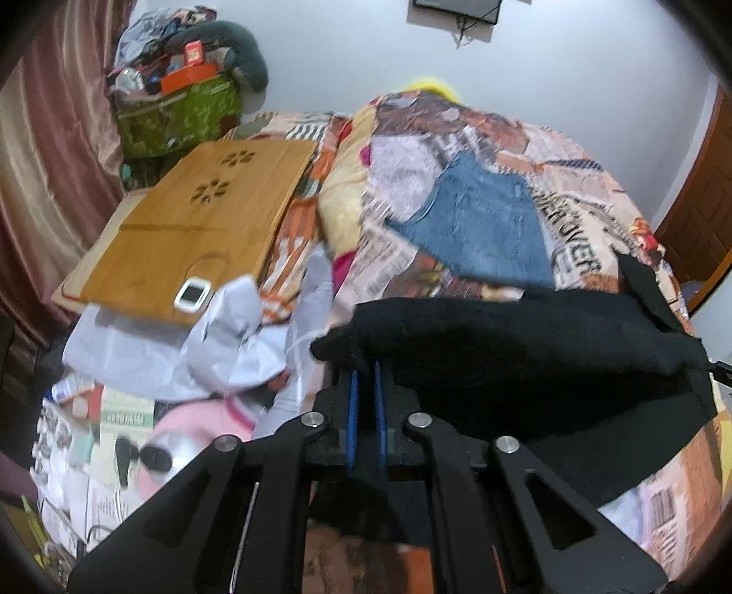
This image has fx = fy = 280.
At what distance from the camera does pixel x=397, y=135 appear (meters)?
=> Around 0.529 m.
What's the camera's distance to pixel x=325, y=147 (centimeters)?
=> Depth: 69.7 cm.
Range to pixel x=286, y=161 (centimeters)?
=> About 51.7 cm from the camera.
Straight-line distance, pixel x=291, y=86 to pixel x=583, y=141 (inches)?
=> I get 67.3 in.
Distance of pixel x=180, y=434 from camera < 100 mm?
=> Nope.
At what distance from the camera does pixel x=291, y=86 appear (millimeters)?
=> Roughly 1127 mm.
